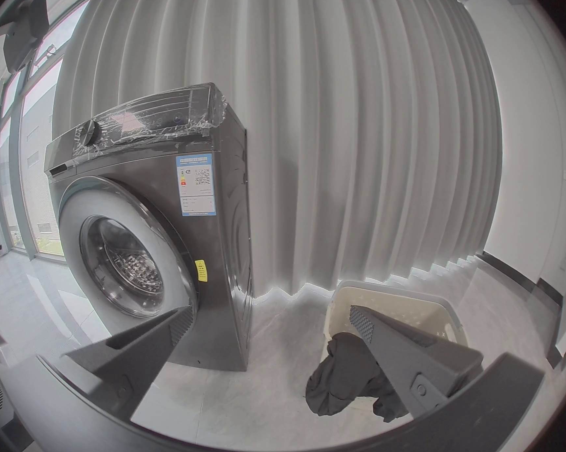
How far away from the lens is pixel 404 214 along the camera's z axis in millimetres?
836

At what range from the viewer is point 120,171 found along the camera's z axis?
0.792ft

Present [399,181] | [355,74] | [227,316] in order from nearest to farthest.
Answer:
[227,316], [355,74], [399,181]

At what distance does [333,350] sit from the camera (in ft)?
0.958

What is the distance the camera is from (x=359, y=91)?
62.2cm

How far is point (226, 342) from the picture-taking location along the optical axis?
1.366 ft

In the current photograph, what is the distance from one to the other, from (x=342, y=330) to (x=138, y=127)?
2.736ft

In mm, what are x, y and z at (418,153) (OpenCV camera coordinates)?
(751, -390, 759)

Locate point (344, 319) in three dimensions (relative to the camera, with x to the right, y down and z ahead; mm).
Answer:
(227, 337, 558)

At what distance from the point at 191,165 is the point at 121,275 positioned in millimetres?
493

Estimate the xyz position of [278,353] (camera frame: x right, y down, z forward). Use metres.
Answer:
(-0.012, 0.517, 0.596)

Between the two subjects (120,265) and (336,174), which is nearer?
(120,265)

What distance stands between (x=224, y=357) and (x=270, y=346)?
0.781ft

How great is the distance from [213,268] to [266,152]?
21.48 inches

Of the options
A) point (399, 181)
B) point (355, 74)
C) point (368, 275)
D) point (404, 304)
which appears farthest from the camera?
point (368, 275)

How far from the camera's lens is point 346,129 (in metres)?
0.658

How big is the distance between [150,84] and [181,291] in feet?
2.967

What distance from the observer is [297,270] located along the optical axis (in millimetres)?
864

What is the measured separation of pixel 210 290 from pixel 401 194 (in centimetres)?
97.4

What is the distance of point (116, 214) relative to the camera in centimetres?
24.6

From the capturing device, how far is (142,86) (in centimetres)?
48.9

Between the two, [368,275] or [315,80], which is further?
[368,275]
